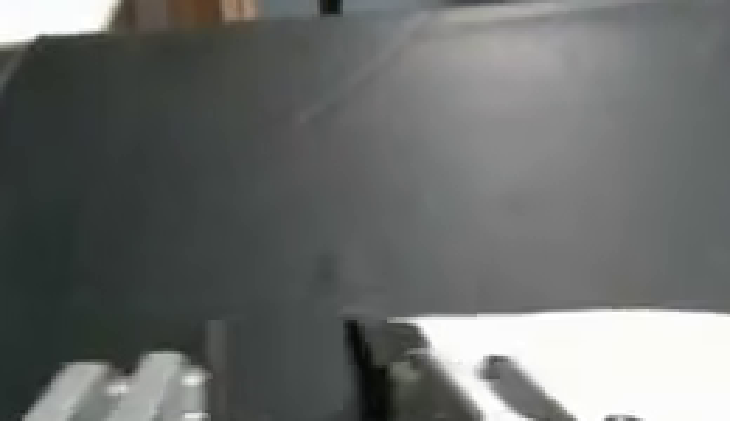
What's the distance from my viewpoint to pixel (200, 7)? 100.5 centimetres
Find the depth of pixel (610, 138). 41.9 centimetres
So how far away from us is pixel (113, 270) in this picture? 34.9 centimetres
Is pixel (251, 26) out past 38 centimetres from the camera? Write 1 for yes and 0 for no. 1
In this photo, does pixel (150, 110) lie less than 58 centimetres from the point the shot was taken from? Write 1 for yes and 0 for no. 1
